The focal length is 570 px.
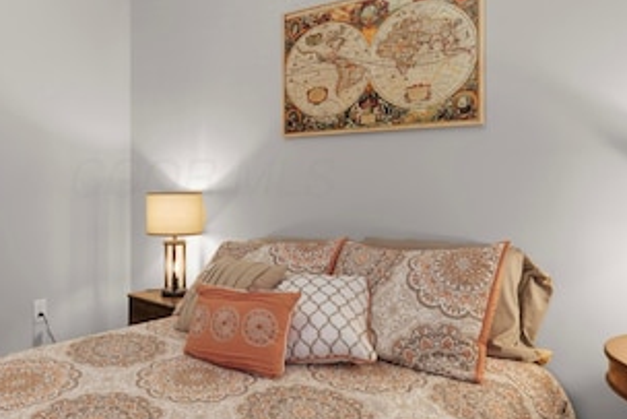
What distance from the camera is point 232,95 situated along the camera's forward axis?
10.00 ft

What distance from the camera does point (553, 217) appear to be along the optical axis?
2.23 metres

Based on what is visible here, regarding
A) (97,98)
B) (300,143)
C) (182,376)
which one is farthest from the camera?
(97,98)

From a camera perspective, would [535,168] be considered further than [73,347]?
Yes

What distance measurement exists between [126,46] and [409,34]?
195 cm

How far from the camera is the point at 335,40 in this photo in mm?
2647

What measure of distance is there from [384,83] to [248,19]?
0.89m

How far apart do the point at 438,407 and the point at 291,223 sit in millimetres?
1386

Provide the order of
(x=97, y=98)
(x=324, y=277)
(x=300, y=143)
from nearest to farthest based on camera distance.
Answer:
1. (x=324, y=277)
2. (x=300, y=143)
3. (x=97, y=98)

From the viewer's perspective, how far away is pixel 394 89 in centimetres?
251

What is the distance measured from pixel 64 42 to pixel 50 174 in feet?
2.62

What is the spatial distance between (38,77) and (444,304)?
8.14 ft

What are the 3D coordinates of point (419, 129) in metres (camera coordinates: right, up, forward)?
(0.41, 0.34, 2.47)

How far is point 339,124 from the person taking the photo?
8.73 feet

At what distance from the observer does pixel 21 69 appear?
9.56 ft

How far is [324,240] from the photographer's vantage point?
2.57 metres

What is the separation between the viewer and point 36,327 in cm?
308

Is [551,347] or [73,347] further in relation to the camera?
[551,347]

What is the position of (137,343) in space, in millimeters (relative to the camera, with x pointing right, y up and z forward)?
(-647, -485, 2004)

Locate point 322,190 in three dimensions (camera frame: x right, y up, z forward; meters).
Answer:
(0.02, 0.09, 2.75)

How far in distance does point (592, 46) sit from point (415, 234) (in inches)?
36.2

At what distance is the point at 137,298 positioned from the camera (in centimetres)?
293

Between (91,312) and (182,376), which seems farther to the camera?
(91,312)
